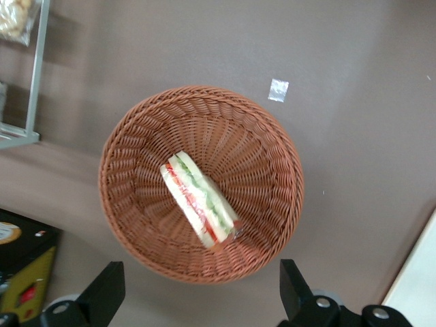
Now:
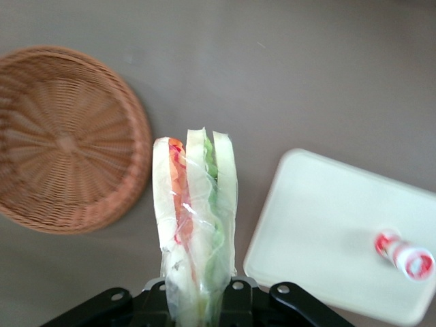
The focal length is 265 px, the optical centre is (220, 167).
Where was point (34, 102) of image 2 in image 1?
[169, 141]
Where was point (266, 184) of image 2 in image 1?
[411, 235]
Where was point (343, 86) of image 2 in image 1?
out of view
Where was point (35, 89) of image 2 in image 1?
[171, 128]
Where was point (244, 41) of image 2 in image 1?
[409, 76]
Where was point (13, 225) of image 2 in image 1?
[135, 262]
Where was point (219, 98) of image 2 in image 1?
[371, 140]
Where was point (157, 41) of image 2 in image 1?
[307, 76]
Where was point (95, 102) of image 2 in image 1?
[234, 143]
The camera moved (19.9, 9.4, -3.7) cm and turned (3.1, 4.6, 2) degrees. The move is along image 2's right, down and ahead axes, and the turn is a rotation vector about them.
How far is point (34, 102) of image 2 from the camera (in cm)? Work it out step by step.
Match in image 1: (169, 141)
Lens distortion: small
Corrected for the turn = (169, 141) rotated by (-3.1, -4.6, -2) degrees = (146, 157)
Shift in x = 146 − 34 = 112 px
Pixels from centre = 146 − 220 = -74 px
Depth = (focal length × move right − pixels from centre × move ahead) ÷ shift = (265 × 19.9 − (-74) × (-3.7)) ÷ 112 = (5273.5 − 273.8) ÷ 112 = 4999.7 ÷ 112 = 44.6 cm
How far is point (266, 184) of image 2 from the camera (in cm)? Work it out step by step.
Match in image 1: (411, 235)
Lens distortion: small
Corrected for the turn = (411, 235) rotated by (-3.1, -4.6, -2) degrees = (385, 240)
Shift in x = 385 − 266 = 119 px
Pixels from centre = 385 − 220 = 165 px
Depth = (focal length × move right − pixels from centre × move ahead) ÷ shift = (265 × 19.9 − 165 × (-3.7)) ÷ 119 = (5273.5 − (-610.5)) ÷ 119 = 5884 ÷ 119 = 49.4 cm
